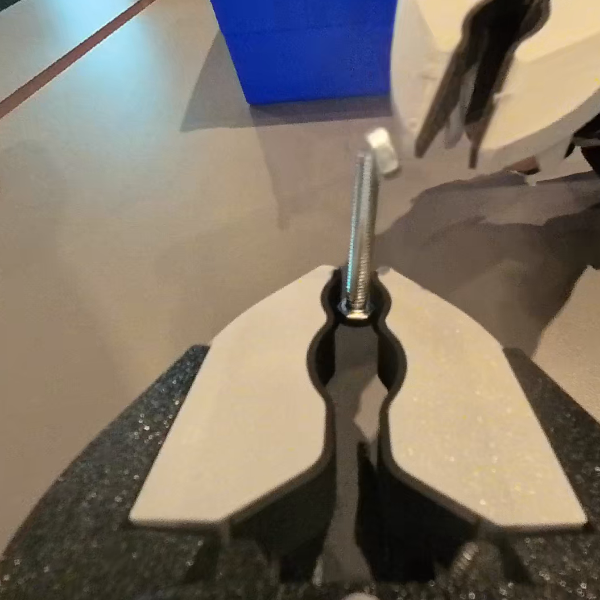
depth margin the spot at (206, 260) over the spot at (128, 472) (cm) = 17.8
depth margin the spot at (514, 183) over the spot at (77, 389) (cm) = 4.3
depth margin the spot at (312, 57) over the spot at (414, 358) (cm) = 22.9
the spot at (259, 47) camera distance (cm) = 31.7
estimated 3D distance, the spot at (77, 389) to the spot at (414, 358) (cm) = 17.0
